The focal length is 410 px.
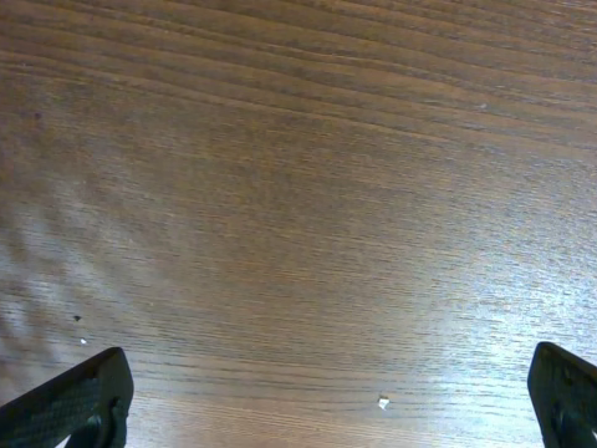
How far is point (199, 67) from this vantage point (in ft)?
0.541

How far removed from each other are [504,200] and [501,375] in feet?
0.352

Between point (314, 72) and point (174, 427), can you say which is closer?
point (314, 72)

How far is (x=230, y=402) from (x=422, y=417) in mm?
115

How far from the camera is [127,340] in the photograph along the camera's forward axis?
230 mm

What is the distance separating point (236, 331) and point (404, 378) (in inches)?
3.87

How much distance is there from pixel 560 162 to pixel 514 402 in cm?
14.6

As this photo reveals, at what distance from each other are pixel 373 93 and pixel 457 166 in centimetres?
4.8

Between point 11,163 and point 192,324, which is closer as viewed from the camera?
point 11,163

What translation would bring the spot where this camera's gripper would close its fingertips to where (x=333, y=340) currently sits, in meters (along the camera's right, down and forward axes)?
(0.012, 0.029, 0.122)

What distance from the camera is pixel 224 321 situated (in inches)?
8.60

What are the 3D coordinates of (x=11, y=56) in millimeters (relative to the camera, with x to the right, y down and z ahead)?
(-114, -67, 170)

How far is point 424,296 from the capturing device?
7.90 inches

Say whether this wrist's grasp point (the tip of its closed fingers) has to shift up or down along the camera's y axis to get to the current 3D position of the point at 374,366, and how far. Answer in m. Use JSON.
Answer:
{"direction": "down", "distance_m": 0.046}

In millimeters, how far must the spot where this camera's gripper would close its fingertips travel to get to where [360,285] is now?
109

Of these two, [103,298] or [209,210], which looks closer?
[209,210]

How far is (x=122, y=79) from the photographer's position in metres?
0.170

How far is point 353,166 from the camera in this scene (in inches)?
6.93

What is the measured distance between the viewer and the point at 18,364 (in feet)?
0.800

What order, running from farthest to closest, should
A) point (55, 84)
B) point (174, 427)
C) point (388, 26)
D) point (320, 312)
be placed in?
point (174, 427) → point (320, 312) → point (55, 84) → point (388, 26)

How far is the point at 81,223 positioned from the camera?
200mm

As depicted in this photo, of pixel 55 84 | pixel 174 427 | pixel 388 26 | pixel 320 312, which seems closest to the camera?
pixel 388 26

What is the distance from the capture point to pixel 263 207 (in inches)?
7.41

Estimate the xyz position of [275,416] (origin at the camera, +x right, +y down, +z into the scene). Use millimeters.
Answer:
(-14, 117, 246)

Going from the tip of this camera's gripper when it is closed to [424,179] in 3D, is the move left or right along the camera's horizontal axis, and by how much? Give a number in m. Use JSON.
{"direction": "right", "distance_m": 0.049}

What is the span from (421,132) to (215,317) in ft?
0.457

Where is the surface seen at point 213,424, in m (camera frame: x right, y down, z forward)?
(-0.052, 0.124, 0.253)
